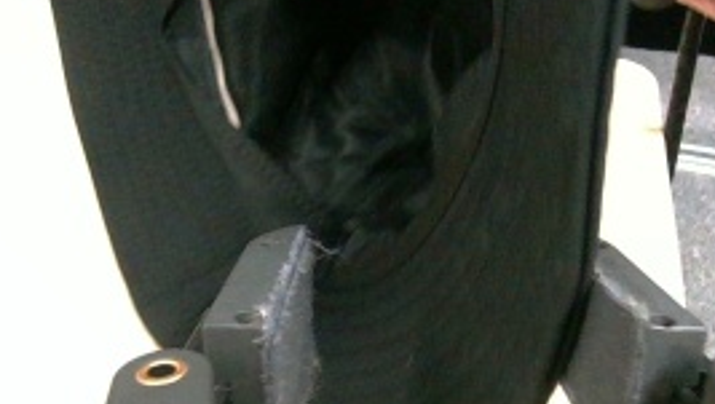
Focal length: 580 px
Checking: how far is pixel (649, 218) from my camera right now?
0.315 m.
Pixel (44, 46) or pixel (413, 322): which one is nearer the camera?
Pixel (413, 322).
Is the gap between the camera and the curved brim seen at (437, 370) smaller than 0.2 m?
Yes.
Give me the depth of pixel (253, 381).
0.074 m.
distance pixel (253, 381) and the curved brim seen at (437, 370)
0.043 m.
Does the camera see pixel (1, 295) from a shorter distance than pixel (478, 250)?
No.
Camera distance of pixel (644, 311)?
0.074 m.
